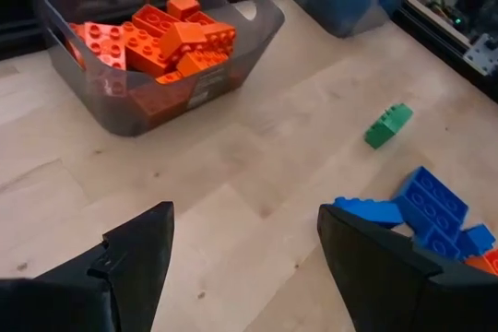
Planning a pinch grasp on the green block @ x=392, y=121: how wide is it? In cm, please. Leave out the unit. 2.6
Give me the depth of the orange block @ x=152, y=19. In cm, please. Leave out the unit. 31.5
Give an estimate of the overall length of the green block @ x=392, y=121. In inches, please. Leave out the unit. 2.6
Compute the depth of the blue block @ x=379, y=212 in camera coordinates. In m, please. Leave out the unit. 0.267
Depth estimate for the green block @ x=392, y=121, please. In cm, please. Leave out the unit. 34.1
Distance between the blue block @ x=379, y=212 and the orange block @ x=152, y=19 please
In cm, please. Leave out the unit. 29.5
